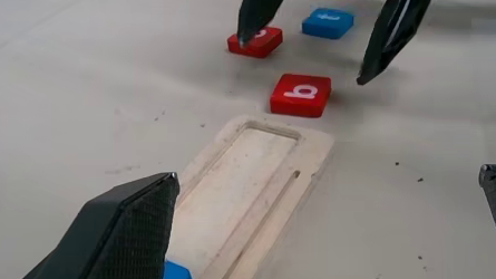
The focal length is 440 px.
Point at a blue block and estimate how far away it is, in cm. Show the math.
Position in the image: (328, 22)
Edge pixels: (304, 20), (352, 27)
Span in the image = √((352 - 304)² + (27 - 20)²) = 49 px
Real span ≈ 3.5 cm
Distance = focal length · real span / span in the image = 440 · 3.5 / 49 = 31.4 cm
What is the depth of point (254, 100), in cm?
26.3
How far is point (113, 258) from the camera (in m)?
0.07
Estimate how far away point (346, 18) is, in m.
0.32
